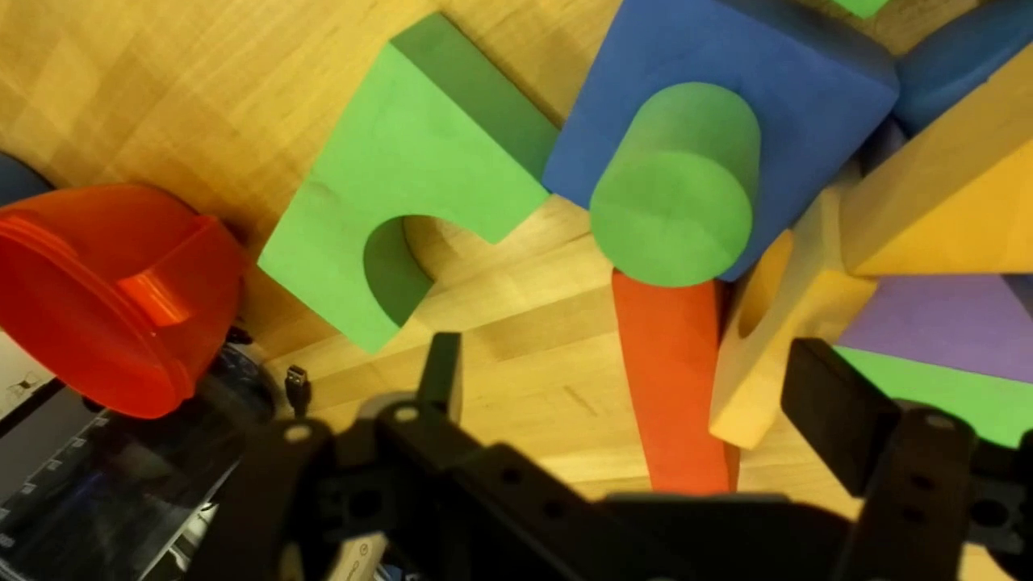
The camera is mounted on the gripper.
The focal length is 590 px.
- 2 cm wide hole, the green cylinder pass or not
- No
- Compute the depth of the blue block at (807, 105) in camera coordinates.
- 15.6 cm
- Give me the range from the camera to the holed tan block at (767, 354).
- 16.8 cm
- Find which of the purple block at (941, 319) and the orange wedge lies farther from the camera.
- The purple block
